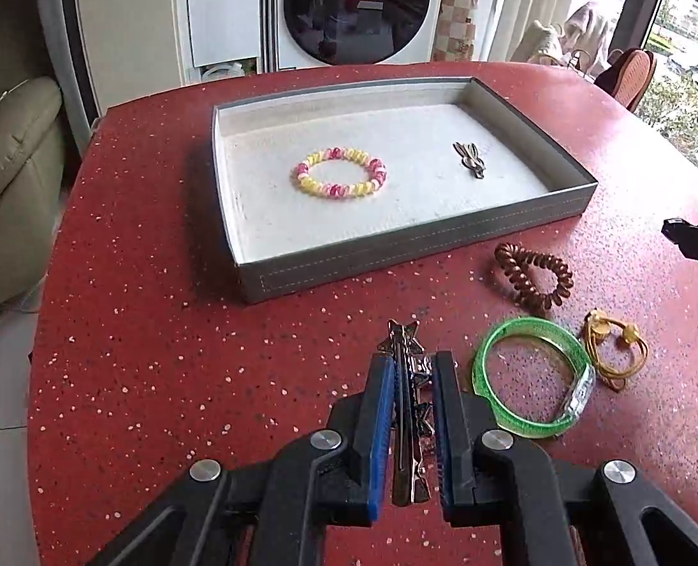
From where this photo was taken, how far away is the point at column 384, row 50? 1.213 m
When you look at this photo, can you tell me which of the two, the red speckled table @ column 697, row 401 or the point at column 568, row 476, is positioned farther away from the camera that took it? The red speckled table @ column 697, row 401
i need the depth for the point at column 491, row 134 0.368 m
